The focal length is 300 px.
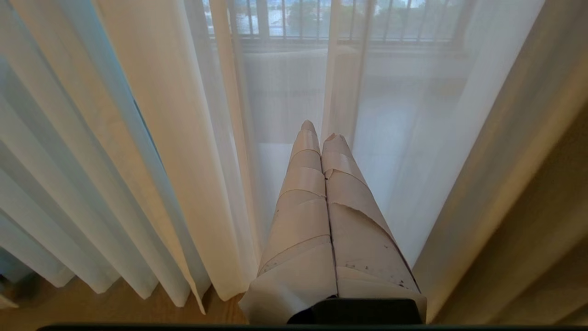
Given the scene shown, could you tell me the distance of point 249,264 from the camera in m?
1.154

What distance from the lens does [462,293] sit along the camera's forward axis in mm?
1019

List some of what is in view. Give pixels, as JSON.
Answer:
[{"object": "sheer white curtain", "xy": [285, 92]}, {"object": "wood floor", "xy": [92, 308]}]
